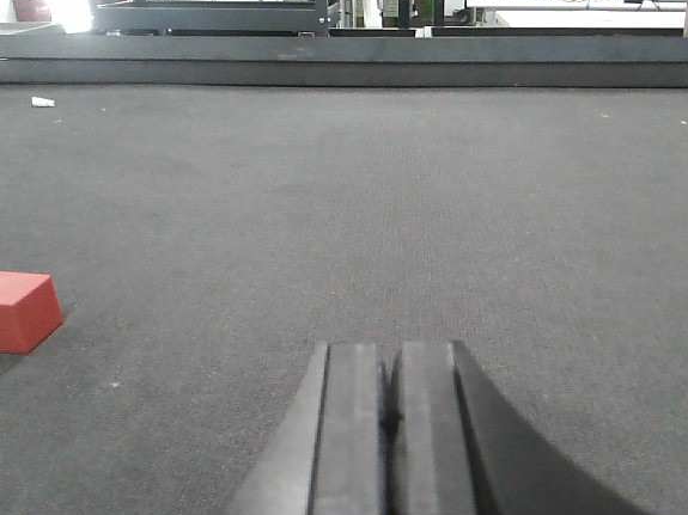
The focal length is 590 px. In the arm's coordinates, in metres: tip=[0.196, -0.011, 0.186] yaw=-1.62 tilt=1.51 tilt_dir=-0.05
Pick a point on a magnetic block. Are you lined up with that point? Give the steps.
Magnetic block: at (24, 308)
Where the gripper would land if lowered straight down: (382, 368)
Error right in the picture: about -0.210 m
Error up in the picture: about 0.198 m
Picture right, in the arm's axes = (cos(yaw), sin(yaw)) = (cos(-1.62), sin(-1.62)) = (-0.049, -0.999)
Picture up, in the arm's axes = (-sin(yaw), cos(yaw)) = (0.999, -0.049)
Move = error right * picture right + error up * picture up = -0.210 * (-0.049, -0.999) + 0.198 * (0.999, -0.049) = (0.208, 0.200) m
Target = tip + move = (0.196, -0.011) + (0.208, 0.200) = (0.404, 0.189) m
Distance to move = sqrt(0.208^2 + 0.200^2) = 0.289 m
Lined up (within 0.02 m)? 0.289 >= 0.02, so no
